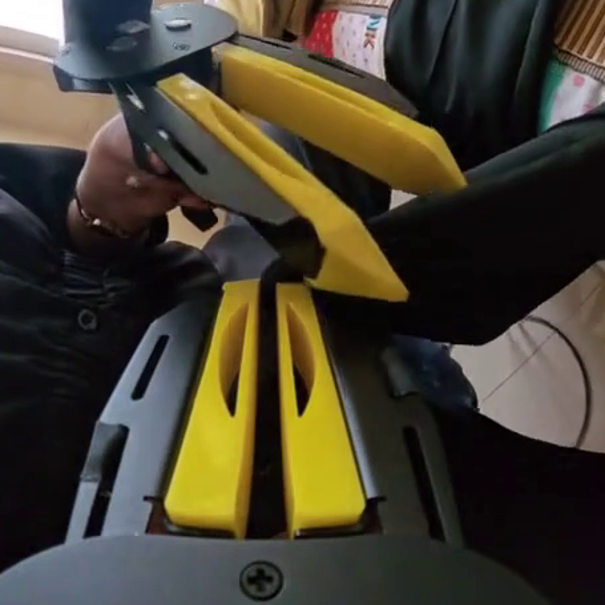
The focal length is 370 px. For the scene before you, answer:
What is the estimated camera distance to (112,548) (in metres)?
0.045

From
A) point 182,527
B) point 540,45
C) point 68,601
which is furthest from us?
point 540,45

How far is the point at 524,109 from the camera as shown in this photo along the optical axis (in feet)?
0.864

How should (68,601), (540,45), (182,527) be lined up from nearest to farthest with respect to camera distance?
(68,601) → (182,527) → (540,45)

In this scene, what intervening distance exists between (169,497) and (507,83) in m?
0.362

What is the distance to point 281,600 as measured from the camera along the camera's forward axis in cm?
4.3

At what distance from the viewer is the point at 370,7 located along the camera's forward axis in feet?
1.303

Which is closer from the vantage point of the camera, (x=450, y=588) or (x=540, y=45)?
(x=450, y=588)

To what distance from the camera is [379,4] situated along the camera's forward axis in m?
0.383

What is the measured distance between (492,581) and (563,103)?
317 millimetres

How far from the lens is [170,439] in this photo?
0.225ft

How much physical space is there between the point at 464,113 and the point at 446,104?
0.028m

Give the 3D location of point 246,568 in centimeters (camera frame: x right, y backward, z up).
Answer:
(-0.7, -4.6, -3.9)

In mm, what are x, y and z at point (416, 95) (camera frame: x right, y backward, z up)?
(133, -373, 230)

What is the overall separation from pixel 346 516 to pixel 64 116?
1.921m

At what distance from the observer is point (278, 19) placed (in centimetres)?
52.5

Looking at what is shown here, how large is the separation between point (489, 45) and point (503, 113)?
2.45 inches

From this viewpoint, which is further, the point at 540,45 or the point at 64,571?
the point at 540,45

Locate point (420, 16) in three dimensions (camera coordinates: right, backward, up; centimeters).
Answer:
(13.5, -32.1, 30.2)

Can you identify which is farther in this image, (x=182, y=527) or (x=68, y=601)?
(x=182, y=527)

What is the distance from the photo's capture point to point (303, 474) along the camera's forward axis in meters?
0.066

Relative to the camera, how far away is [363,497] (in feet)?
0.208
